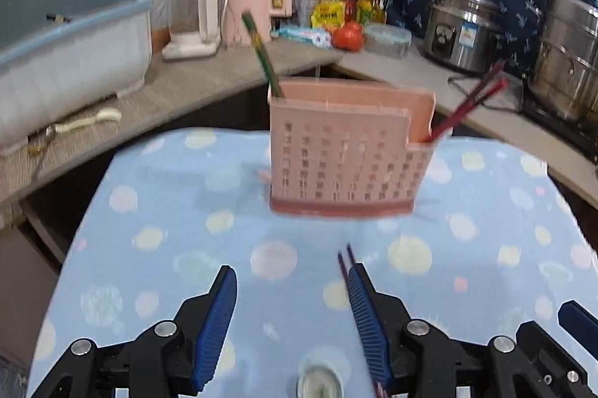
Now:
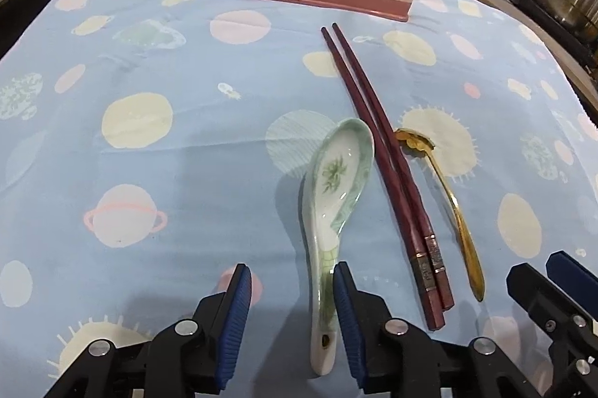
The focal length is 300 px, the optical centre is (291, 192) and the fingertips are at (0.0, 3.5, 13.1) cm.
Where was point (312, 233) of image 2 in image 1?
out of view
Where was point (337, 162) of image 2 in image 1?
[322, 388]
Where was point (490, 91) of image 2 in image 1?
[478, 277]
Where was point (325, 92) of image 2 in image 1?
[339, 323]
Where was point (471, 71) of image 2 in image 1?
[464, 258]
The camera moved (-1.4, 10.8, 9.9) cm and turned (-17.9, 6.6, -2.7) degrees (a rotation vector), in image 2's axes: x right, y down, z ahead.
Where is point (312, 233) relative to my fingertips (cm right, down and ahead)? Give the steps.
Match in image 1: out of view, so can't triangulate
Depth ≈ 13.3 cm
Right of the camera = (x − centre x) × depth / focal length = (312 − 291) × 13.3 / 300 = 0.9 cm
Down from the camera = (y − centre y) × depth / focal length = (233 − 192) × 13.3 / 300 = 1.8 cm
Offset = (right, down, depth) − fingertips = (0.9, 1.8, 13.3) − (0.0, 3.5, 13.1) = (0.9, -1.7, 0.2) cm
Would closing now pinch that exact spot? maybe
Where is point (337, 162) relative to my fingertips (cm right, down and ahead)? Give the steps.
Match in image 1: (322, 388)
Lens distortion: too large to triangulate
Depth ≈ 14.3 cm
Right of the camera = (x − centre x) × depth / focal length = (337 − 291) × 14.3 / 300 = 2.2 cm
Down from the camera = (y − centre y) × depth / focal length = (162 − 192) × 14.3 / 300 = -1.4 cm
Offset = (right, down, depth) − fingertips = (2.2, -1.4, 14.3) − (0.0, 3.5, 13.1) = (2.2, -4.9, 1.2) cm
Would closing now pinch that exact spot? no
